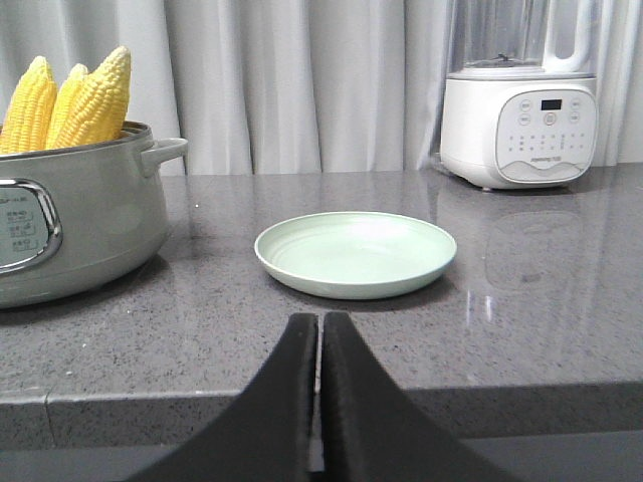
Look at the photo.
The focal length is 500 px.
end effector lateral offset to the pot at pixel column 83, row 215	0.192 meters to the left
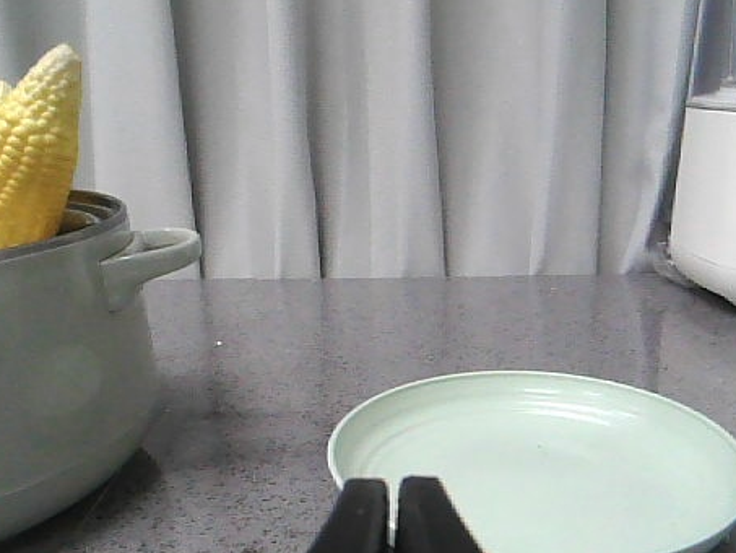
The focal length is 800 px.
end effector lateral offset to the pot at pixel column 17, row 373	0.151 meters to the left
